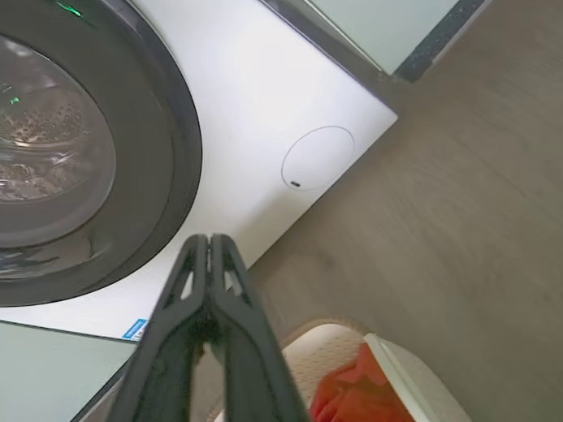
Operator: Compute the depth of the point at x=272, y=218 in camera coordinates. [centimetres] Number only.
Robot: 63.3
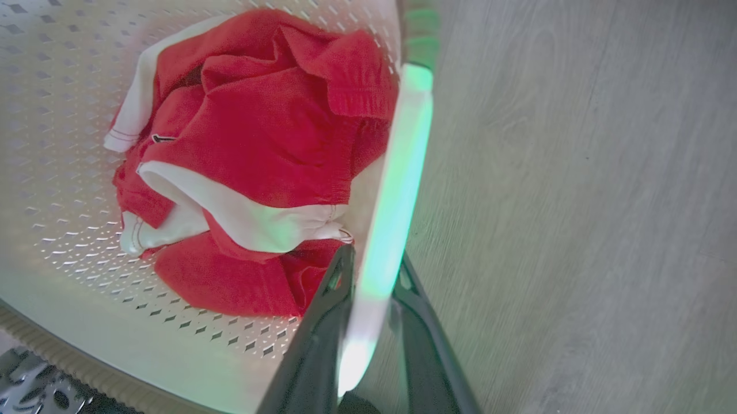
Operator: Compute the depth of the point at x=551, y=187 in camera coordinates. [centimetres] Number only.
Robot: 34.9
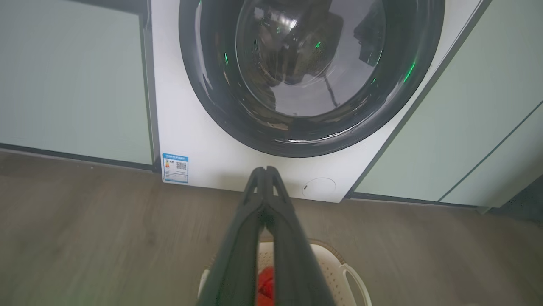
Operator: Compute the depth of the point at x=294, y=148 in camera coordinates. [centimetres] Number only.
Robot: 52.4
